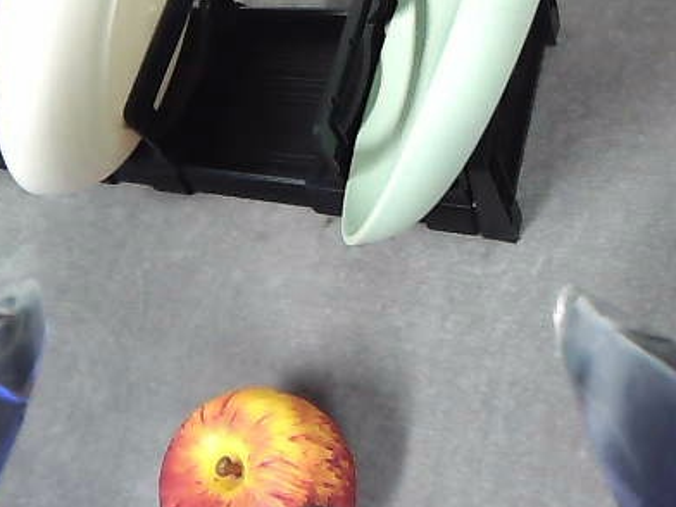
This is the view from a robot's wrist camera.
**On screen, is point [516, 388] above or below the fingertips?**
In the image, point [516, 388] is below the fingertips.

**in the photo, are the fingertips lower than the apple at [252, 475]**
No.

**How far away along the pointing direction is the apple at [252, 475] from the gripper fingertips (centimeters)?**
Estimated 10.7 centimeters.

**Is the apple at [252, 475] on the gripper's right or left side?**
Looks like left.

